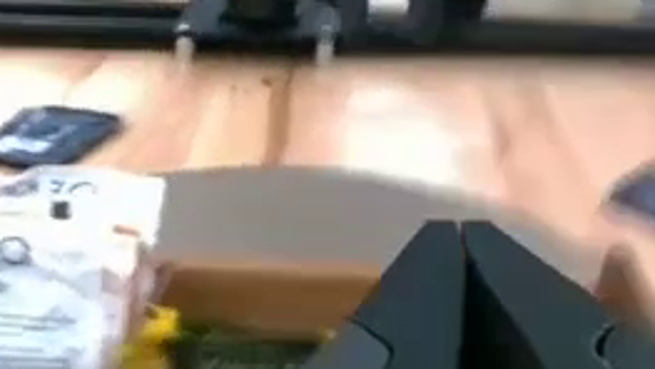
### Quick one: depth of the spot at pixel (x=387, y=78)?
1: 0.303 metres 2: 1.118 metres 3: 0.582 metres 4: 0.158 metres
3

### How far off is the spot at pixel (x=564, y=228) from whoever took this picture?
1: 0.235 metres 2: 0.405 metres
2

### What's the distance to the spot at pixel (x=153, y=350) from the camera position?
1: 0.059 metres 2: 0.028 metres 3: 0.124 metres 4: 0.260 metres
4

